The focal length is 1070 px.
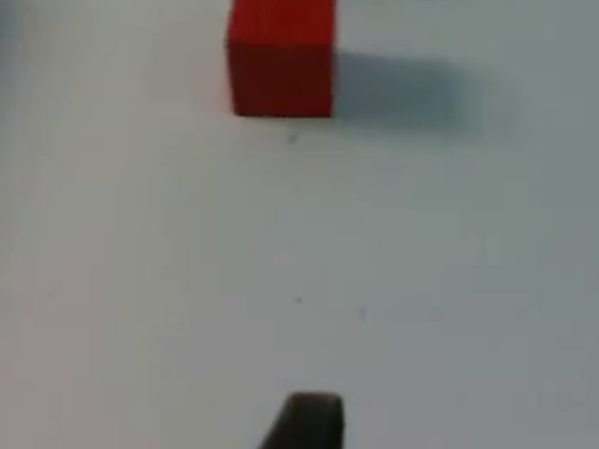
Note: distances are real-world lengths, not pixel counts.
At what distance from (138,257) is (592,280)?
19.8 cm

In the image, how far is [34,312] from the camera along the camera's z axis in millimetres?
465

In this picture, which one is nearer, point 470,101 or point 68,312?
point 68,312

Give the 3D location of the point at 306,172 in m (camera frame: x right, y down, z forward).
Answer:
(0.003, -0.025, 0.506)

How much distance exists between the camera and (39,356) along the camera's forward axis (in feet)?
1.481

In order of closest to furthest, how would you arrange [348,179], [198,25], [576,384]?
[576,384] → [348,179] → [198,25]

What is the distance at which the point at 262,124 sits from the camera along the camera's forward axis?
0.528m

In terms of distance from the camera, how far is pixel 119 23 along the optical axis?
0.580 meters

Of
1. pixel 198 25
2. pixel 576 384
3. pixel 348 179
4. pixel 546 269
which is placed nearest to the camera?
pixel 576 384

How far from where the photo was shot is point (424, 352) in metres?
0.440

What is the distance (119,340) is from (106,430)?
0.041 meters

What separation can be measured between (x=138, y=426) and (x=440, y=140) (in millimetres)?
196

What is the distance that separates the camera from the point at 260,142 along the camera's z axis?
0.520m

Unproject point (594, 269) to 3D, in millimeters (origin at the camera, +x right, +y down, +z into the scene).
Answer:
(128, 20, 461)

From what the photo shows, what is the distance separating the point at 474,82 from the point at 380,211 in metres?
0.098

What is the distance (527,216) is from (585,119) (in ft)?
0.230

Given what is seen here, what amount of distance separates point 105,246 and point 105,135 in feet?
0.224

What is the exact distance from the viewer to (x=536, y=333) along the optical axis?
1.451 ft

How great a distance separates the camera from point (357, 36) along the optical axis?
565mm

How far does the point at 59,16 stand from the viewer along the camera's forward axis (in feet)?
1.919

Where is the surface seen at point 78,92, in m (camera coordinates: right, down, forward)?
(-0.110, -0.066, 0.547)

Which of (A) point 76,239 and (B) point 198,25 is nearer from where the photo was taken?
(A) point 76,239
